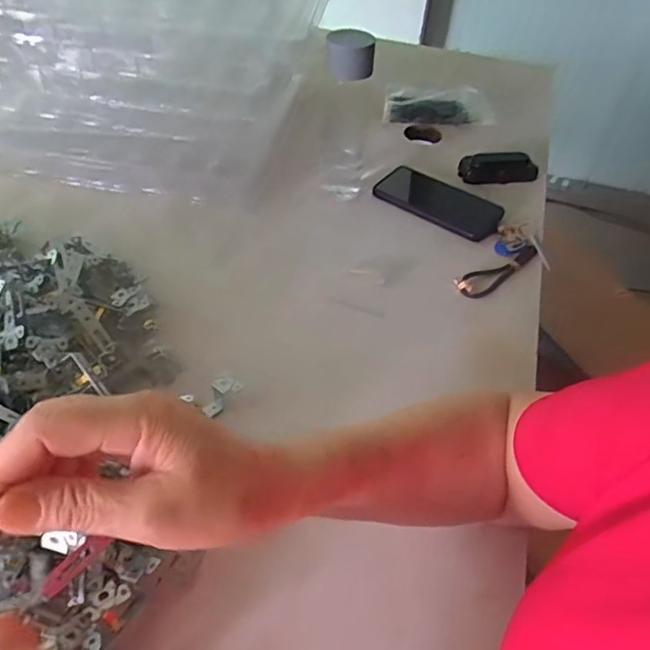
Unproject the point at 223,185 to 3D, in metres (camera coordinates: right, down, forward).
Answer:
(-0.133, -0.183, 0.726)

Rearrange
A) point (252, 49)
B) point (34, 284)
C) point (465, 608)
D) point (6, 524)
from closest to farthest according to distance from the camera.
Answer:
point (6, 524)
point (465, 608)
point (34, 284)
point (252, 49)

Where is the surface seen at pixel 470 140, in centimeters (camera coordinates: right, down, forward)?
(24.2, -30.6, 91.5)

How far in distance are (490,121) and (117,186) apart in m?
0.617

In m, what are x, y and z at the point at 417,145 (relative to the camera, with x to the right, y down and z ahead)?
(0.153, -0.297, 0.910)

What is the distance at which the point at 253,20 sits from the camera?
1.955 ft

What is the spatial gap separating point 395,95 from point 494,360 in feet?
1.878

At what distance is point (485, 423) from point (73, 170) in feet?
2.079

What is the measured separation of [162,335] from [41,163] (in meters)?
0.297

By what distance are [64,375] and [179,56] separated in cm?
37.2

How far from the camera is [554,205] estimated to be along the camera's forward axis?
2258 mm

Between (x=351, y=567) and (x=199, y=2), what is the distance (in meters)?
0.576

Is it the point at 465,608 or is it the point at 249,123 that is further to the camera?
the point at 249,123

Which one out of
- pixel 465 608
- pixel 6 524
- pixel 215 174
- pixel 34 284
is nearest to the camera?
pixel 6 524

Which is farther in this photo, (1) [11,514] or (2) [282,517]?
(2) [282,517]

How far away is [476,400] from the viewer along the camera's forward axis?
412 mm

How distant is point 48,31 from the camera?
621 mm

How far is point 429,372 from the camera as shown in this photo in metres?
0.668

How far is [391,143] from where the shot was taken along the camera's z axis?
3.028ft

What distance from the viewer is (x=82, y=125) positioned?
70.6cm

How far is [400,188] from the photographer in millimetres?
796

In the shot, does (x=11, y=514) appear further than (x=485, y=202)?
No

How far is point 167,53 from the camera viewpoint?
615mm
